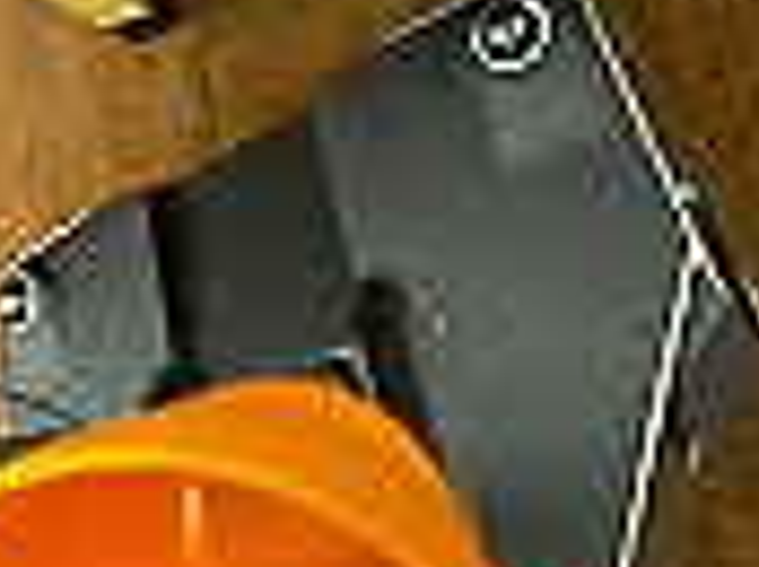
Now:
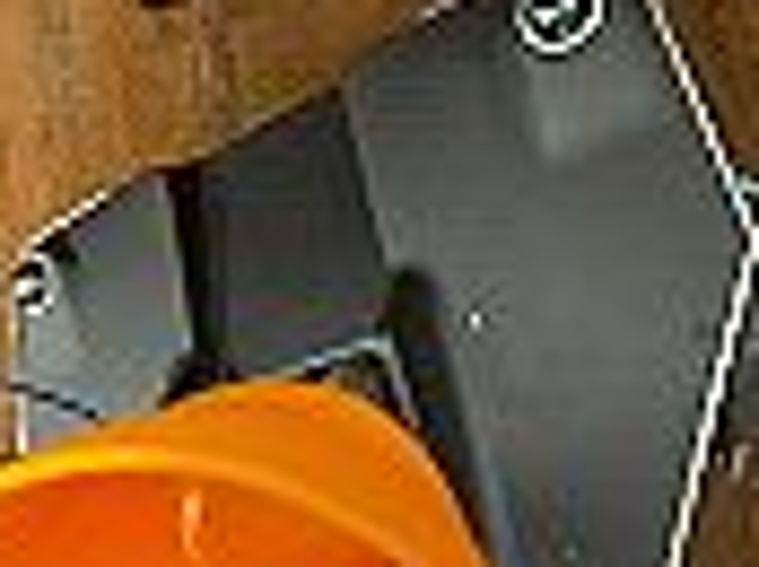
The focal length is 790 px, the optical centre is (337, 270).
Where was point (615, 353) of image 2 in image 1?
[568, 352]
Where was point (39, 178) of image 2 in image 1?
[21, 205]
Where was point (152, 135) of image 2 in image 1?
[131, 161]
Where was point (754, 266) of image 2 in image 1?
[694, 266]
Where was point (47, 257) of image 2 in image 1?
[29, 275]
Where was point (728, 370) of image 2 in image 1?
[675, 360]
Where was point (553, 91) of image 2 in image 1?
[508, 107]
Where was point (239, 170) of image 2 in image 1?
[213, 191]
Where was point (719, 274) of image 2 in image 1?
[661, 277]
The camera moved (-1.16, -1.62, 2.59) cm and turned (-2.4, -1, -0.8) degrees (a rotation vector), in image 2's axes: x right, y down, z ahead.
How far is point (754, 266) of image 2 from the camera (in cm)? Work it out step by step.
In image 1: (694, 266)
Lens distortion: small
With the camera's turn undone = (694, 266) rotated by (2.4, 1, 0.8) degrees = (711, 238)
Parallax in x = 711 − 754 = -43 px
Pixels from centre = 711 − 337 = 374 px
Depth = (focal length × move right − pixels from centre × move ahead) ÷ parallax = (790 × (-1.16) − 374 × 2.59) ÷ (-43) = (-916.4 − 968.66) ÷ (-43) = -1885.06 ÷ (-43) = 43.8 cm
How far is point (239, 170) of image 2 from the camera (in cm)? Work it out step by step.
In image 1: (213, 191)
Lens distortion: small
With the camera's turn undone = (213, 191) rotated by (2.4, 1, 0.8) degrees = (228, 156)
Parallax in y = 156 − 170 = -14 px
Pixels from centre = 156 − 270 = -114 px
Depth = (focal length × move down − pixels from centre × move ahead) ÷ parallax = (790 × (-1.62) − (-114) × 2.59) ÷ (-14) = (-1279.8 − (-295.26)) ÷ (-14) = -984.54 ÷ (-14) = 70.3 cm
